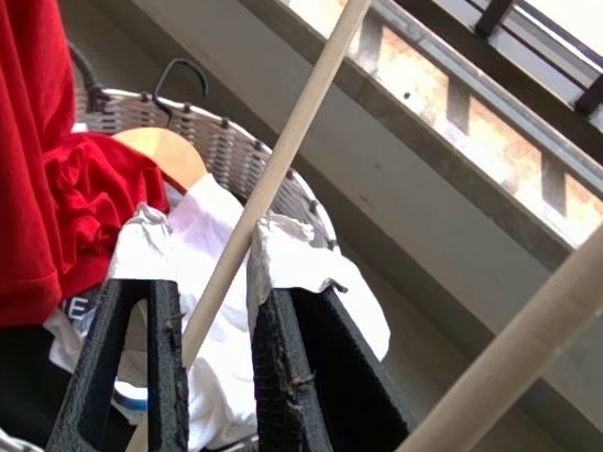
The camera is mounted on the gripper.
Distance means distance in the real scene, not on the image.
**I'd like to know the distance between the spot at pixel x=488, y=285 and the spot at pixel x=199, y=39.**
49.7 cm.

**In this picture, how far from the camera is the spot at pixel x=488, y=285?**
88.4 cm.

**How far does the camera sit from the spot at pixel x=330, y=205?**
102.5 cm.

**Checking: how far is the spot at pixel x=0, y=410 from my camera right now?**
51.1 cm.

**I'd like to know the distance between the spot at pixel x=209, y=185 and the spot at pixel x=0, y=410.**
25.1 cm.

